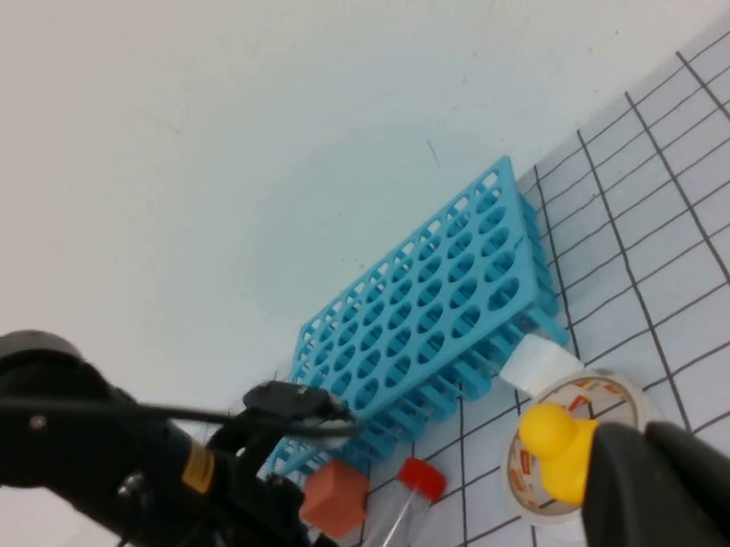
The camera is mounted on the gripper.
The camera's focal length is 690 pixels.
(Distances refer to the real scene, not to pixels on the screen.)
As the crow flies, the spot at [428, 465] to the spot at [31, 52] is 474 mm.
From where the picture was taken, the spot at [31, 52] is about 592 mm away.
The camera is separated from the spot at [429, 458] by 456 mm.
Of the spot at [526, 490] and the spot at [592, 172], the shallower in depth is the spot at [526, 490].
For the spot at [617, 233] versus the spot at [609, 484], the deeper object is the spot at [617, 233].
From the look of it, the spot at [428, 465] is 438 mm from the camera.
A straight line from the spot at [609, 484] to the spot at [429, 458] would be 367 mm long.
